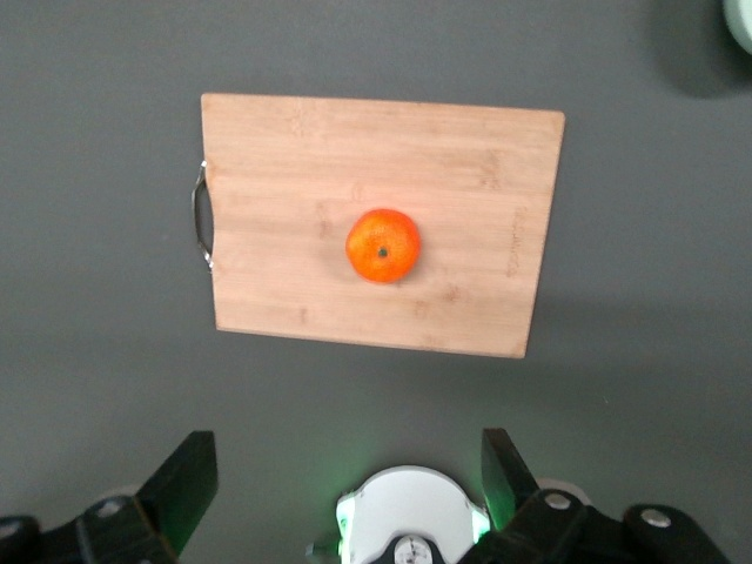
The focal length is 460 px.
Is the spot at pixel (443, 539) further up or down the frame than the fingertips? Down.
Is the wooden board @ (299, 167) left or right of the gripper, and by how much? 6.6 cm to the left.
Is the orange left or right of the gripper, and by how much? 1.2 cm to the right.
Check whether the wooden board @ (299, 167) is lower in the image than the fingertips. No.
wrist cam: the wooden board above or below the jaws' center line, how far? 15.1 cm up.
